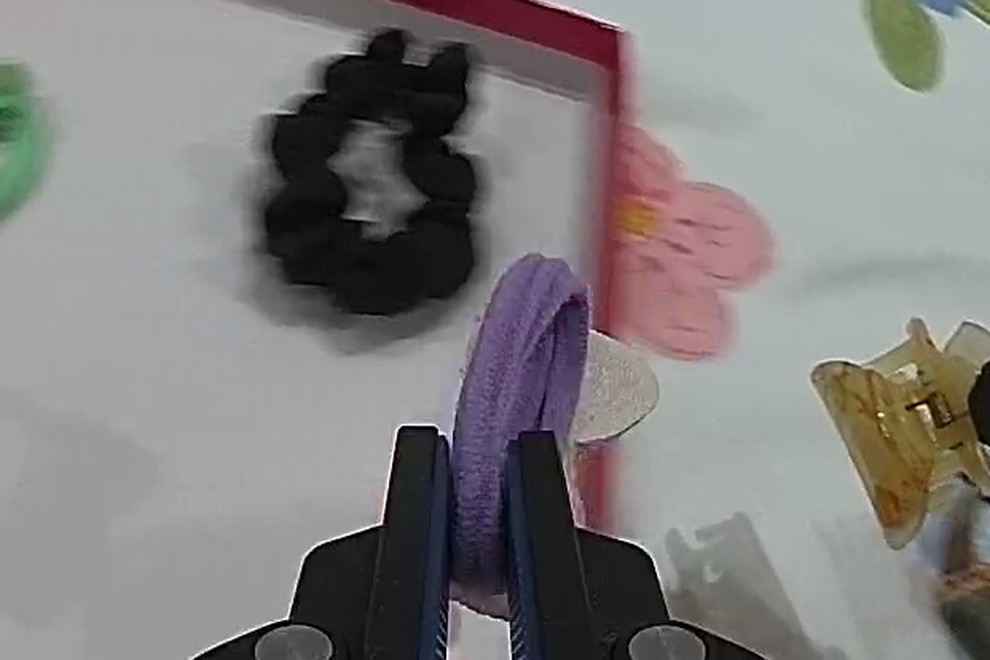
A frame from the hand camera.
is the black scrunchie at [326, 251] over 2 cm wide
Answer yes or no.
Yes
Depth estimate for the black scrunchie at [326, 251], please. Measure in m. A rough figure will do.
0.23 m
